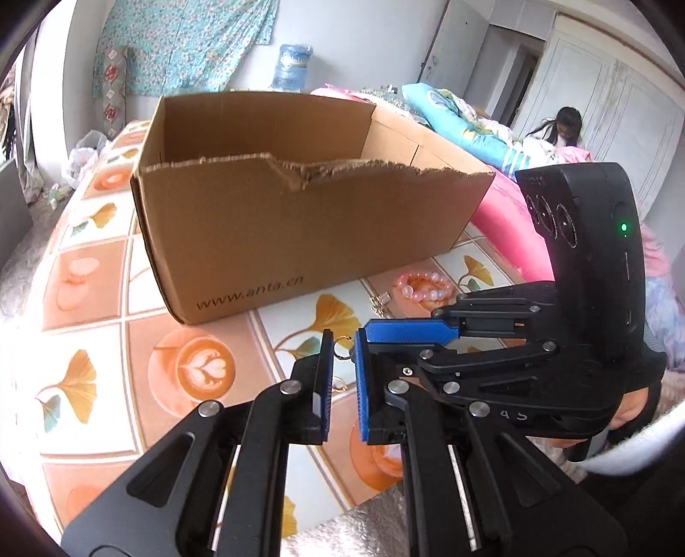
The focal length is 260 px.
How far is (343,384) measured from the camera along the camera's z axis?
16.1 cm

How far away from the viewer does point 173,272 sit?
0.116 metres

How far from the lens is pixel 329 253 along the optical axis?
0.176 metres

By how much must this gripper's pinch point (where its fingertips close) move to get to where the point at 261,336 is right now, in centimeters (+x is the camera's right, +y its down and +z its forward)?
(-5.7, 0.9, 3.9)

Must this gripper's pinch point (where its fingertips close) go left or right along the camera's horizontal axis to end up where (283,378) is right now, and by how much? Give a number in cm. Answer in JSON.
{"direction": "left", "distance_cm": 3.9}

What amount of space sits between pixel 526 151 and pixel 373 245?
1040 millimetres

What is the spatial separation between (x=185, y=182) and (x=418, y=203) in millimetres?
156

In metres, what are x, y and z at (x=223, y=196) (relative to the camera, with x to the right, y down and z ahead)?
(-0.053, -0.033, 0.103)

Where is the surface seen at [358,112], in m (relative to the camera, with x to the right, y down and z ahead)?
(0.020, -0.234, 0.332)

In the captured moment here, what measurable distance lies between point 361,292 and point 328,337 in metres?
0.115

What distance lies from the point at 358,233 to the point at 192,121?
23.7 cm

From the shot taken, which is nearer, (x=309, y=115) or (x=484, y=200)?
(x=309, y=115)

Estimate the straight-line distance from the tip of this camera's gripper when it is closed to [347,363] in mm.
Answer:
51

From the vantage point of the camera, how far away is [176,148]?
0.233m

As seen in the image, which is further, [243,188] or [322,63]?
[322,63]

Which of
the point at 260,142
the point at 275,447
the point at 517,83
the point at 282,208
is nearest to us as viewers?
the point at 275,447

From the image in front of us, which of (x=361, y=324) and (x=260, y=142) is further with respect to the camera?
(x=260, y=142)

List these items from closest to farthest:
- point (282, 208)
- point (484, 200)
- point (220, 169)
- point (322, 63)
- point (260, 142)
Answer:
point (220, 169) < point (282, 208) < point (260, 142) < point (484, 200) < point (322, 63)

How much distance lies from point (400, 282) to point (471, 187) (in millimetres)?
112

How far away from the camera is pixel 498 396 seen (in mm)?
78

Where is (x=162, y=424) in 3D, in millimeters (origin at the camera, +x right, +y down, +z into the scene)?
(-106, 88, 106)

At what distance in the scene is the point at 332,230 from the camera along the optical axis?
0.160m

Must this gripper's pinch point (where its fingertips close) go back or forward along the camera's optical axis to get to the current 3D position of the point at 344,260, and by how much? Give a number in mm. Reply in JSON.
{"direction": "forward", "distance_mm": 62}

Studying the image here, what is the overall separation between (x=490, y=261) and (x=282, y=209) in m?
0.302

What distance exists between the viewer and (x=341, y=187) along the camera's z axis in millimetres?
136

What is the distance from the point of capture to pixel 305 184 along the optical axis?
0.121 metres

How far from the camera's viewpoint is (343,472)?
4.72 inches
